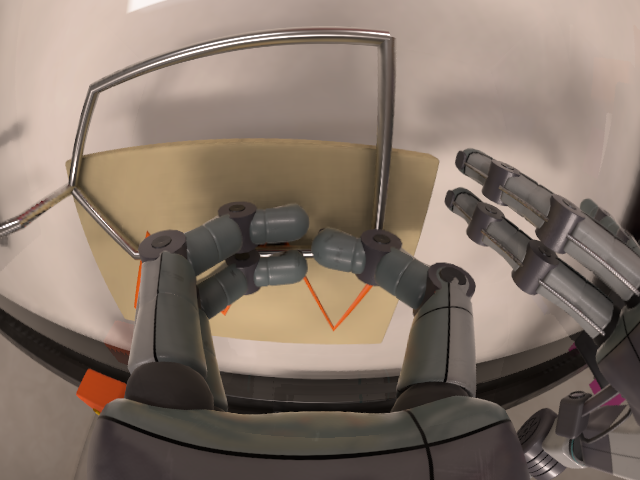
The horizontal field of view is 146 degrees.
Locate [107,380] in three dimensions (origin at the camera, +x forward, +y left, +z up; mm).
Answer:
(211, 282, -186)

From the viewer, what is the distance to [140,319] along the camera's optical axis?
4.7cm

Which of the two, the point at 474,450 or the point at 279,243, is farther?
the point at 279,243

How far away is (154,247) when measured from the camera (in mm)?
68

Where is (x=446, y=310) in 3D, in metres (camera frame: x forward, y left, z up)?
(0.068, -0.038, -0.021)

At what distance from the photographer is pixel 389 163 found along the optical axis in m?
0.101

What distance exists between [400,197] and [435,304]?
6.1 centimetres

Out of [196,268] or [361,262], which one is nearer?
[196,268]

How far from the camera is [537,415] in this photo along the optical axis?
21.8cm

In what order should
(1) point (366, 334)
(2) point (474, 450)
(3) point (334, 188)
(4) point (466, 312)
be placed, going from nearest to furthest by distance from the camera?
(2) point (474, 450) → (4) point (466, 312) → (3) point (334, 188) → (1) point (366, 334)

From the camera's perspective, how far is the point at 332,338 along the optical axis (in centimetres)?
17.2

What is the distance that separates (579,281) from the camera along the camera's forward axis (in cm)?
6.3

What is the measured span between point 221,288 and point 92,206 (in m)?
0.106

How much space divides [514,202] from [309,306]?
0.416ft

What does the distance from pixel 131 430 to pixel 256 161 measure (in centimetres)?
10.5

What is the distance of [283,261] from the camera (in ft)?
0.359

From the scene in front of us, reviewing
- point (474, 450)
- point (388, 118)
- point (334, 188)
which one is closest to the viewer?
point (474, 450)

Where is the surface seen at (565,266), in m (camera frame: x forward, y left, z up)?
(0.069, -0.102, -0.011)

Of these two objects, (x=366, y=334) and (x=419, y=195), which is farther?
(x=366, y=334)

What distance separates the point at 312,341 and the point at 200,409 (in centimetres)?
14.6

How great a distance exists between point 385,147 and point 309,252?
61 mm

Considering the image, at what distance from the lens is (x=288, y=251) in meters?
0.116

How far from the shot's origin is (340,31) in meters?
0.071
